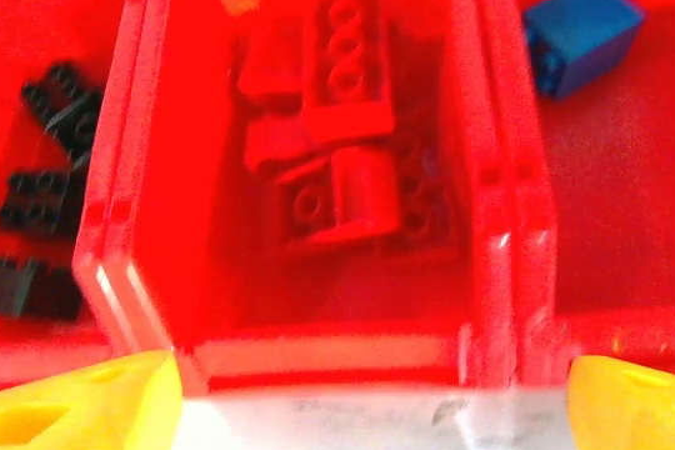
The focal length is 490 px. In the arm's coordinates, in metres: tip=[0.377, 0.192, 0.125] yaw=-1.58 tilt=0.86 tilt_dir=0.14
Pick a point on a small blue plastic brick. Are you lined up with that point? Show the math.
Small blue plastic brick: at (580, 30)
Spot straight below the gripper: (415, 393)
Gap right in the picture: about 0.073 m
Gap up in the picture: about 0.137 m
Picture right, in the arm's axes = (cos(yaw), sin(yaw)) = (cos(-1.58), sin(-1.58)) = (-0.009, -1.000)
Picture up, in the arm's axes = (-sin(yaw), cos(yaw)) = (1.000, -0.009)
Move = gap right * picture right + gap up * picture up = 0.073 * (-0.009, -1.000) + 0.137 * (1.000, -0.009) = (0.136, -0.074) m
Target = tip + move = (0.377, 0.192) + (0.136, -0.074) = (0.513, 0.118) m
Length of the move = sqrt(0.136^2 + (-0.074)^2) = 0.155 m
Lined up (within 0.02 m)? 0.155 >= 0.02, so no
